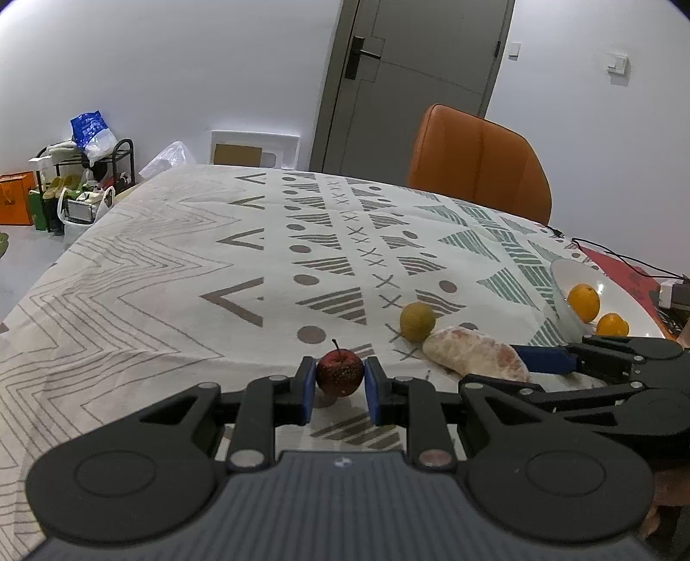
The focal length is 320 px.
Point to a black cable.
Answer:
(621, 259)

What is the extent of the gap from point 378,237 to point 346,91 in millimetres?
1412

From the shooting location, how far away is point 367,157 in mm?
1615

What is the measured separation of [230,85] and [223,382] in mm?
1625

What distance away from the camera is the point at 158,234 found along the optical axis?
0.26 metres

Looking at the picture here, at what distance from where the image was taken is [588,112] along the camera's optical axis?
2.676 feet

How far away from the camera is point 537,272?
0.36 m

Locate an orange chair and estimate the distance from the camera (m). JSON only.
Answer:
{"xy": [479, 164], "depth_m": 0.758}

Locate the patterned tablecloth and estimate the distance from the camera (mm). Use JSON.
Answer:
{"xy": [173, 281], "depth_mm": 212}

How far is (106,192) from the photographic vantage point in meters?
1.16

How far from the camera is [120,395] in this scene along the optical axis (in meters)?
0.14

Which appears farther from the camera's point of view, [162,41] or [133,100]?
[133,100]

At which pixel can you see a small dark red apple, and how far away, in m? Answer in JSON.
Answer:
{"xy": [340, 373], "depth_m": 0.142}

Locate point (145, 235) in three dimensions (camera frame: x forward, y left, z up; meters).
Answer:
(0.254, 0.182, 0.049)

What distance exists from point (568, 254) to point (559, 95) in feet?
3.48

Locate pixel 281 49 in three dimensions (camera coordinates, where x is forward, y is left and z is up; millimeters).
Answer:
(1221, 295, 1155)

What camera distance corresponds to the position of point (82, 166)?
1.22m

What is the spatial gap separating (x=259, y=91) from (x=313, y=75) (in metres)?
0.28

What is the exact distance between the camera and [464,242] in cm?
36.5

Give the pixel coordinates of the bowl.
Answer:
(561, 276)

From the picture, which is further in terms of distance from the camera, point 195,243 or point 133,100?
point 133,100
